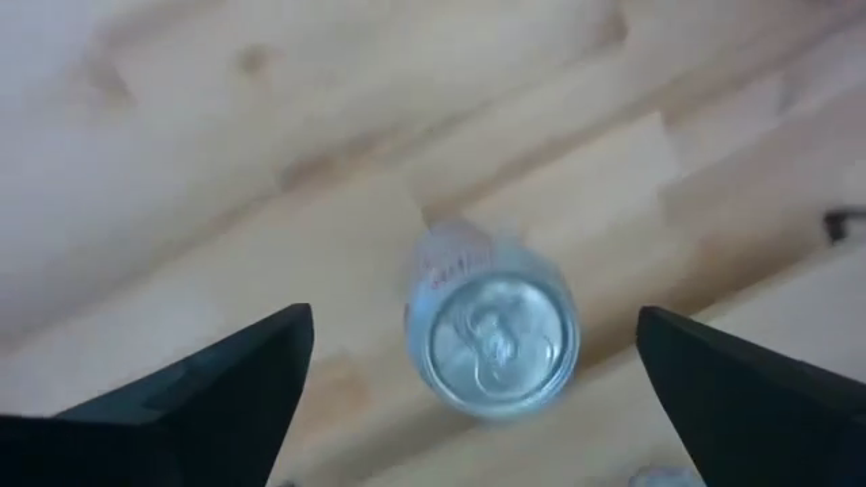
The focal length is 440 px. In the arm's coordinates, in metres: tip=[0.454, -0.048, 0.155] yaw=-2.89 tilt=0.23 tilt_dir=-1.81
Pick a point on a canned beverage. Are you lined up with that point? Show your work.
Canned beverage: pixel (491, 313)
Spot straight below the gripper: (455, 287)
Error right in the image ≈ 0.012 m
Error up in the image ≈ -0.009 m
Image right, in the arm's axes = (cos(yaw), sin(yaw)) = (cos(-2.89), sin(-2.89)) = (-0.969, -0.249)
Image up, in the arm's axes = (-sin(yaw), cos(yaw)) = (0.249, -0.969)
Move = error right × image right + error up × image up = 0.012 × (-0.969, -0.249) + (-0.009) × (0.249, -0.969) = (-0.014, 0.006) m
New position = tip + move = (0.454, -0.048) + (-0.014, 0.006) = (0.440, -0.042) m
Distance to move = √((-0.014)² + 0.006²) = 0.015 m
Lined up (within 0.02 m)? 0.015 < 0.02, so yes
